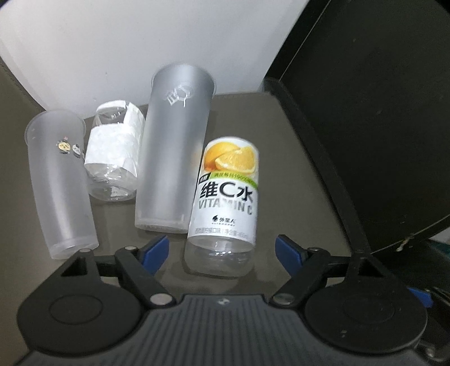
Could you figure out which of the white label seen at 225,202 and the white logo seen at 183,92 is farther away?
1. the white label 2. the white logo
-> 2
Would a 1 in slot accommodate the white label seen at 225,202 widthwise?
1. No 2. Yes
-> 1
